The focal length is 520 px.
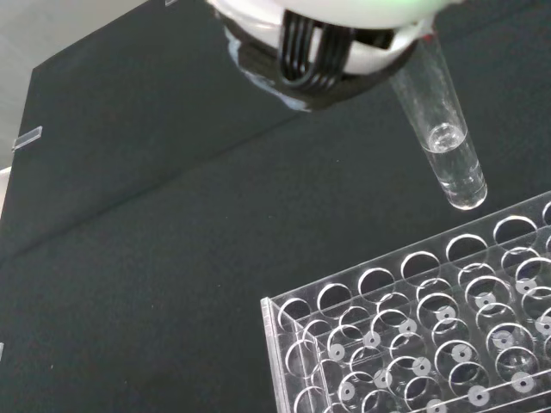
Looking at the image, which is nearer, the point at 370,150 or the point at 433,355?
the point at 433,355

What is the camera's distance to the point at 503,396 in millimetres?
285

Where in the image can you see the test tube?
(442,142)

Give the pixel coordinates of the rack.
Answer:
(413, 335)

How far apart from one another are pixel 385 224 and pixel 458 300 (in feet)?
0.25

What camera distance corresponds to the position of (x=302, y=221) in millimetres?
403

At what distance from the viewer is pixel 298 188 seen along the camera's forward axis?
1.387ft

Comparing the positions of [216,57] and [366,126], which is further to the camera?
[216,57]

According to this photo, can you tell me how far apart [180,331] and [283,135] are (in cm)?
18.7

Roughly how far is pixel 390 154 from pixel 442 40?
0.12 meters

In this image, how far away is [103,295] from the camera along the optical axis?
0.45 meters

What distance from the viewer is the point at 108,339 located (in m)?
0.42

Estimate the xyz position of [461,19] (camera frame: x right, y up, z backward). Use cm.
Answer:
(15.4, 15.8, -44.4)

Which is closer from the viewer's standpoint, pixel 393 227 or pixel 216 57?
pixel 393 227

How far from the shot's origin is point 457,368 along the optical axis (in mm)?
301

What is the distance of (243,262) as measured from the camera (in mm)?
406

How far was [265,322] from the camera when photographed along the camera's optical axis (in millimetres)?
293

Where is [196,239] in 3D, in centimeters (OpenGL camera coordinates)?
(-6.8, -2.7, -43.9)

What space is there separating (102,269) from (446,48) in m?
0.35
